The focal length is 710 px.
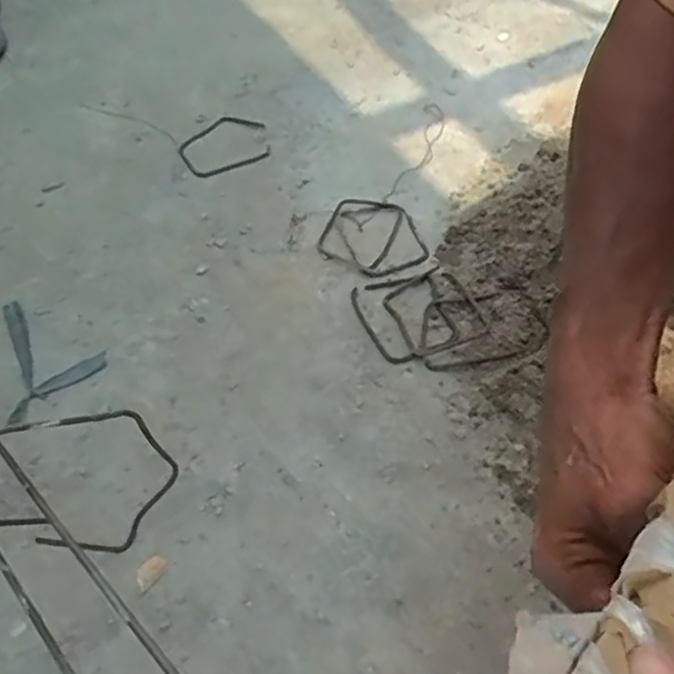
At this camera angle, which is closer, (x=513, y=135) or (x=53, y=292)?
(x=53, y=292)

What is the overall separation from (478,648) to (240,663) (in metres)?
0.161

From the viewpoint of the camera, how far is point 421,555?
52.9 cm

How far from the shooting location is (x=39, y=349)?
67.7 cm

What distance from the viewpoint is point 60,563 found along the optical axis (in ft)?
1.783

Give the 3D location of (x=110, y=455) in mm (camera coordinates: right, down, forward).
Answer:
(-191, 100, 600)

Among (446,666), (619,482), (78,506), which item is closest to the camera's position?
(619,482)

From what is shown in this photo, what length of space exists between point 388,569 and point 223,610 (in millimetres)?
122

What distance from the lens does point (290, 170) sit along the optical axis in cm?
85.1

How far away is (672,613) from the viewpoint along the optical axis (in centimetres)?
20.9

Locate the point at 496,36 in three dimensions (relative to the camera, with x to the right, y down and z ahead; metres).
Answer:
(0.239, -0.450, 1.066)

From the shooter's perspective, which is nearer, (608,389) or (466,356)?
(608,389)

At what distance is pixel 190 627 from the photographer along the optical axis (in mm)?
503

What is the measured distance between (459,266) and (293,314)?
0.174 m

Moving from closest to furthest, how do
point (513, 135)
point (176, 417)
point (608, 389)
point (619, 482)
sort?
point (619, 482) < point (608, 389) < point (176, 417) < point (513, 135)

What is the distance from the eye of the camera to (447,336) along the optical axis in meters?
0.665

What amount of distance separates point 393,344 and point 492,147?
0.342 meters

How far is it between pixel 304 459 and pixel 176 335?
193mm

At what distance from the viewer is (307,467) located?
583 mm

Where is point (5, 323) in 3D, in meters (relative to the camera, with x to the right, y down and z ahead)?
(-0.328, -0.014, 0.705)

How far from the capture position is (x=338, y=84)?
986 mm

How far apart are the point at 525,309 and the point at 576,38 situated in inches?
22.97

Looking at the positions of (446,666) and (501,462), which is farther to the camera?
(501,462)
